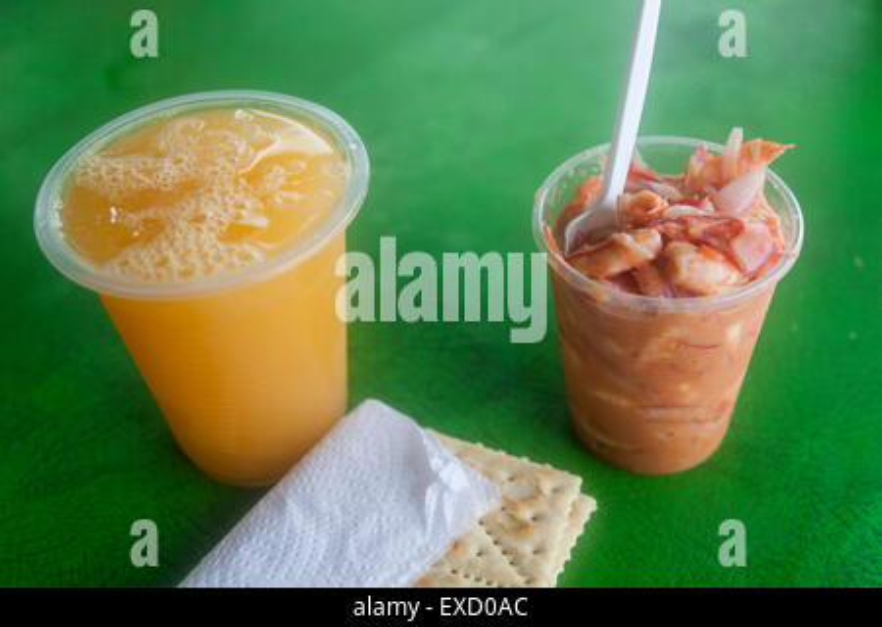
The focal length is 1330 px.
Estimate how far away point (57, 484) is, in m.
0.42
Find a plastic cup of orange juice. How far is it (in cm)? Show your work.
Pixel: (232, 314)
Endpoints: (165, 102), (279, 475)
Size in the image = √((279 - 165)² + (475 - 102)²) = 390 px
Real size ≈ 11.6 cm
Depth = focal length · real size / size in the image = 1330 · 11.6 / 390 = 39.6 cm
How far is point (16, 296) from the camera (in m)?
0.48
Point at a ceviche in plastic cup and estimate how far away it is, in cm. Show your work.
Pixel: (667, 290)
Endpoints: (624, 467), (702, 142)
Size in the image = √((702 - 624)² + (467 - 142)²) = 334 px
Real size ≈ 9.7 cm
Depth = focal length · real size / size in the image = 1330 · 9.7 / 334 = 38.6 cm
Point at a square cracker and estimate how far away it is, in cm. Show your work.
Pixel: (516, 524)
Endpoints: (477, 584), (549, 467)
Size in the image = √((549 - 477)² + (584 - 467)²) = 137 px
Real size ≈ 4.1 cm
Depth = focal length · real size / size in the image = 1330 · 4.1 / 137 = 39.8 cm
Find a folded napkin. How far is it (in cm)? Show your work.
Pixel: (353, 510)
Endpoints: (181, 584), (467, 467)
Size in the image = √((467 - 181)² + (584 - 467)²) = 309 px
Real size ≈ 9.0 cm
Depth = focal length · real size / size in the image = 1330 · 9.0 / 309 = 38.7 cm
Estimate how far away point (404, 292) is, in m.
0.48
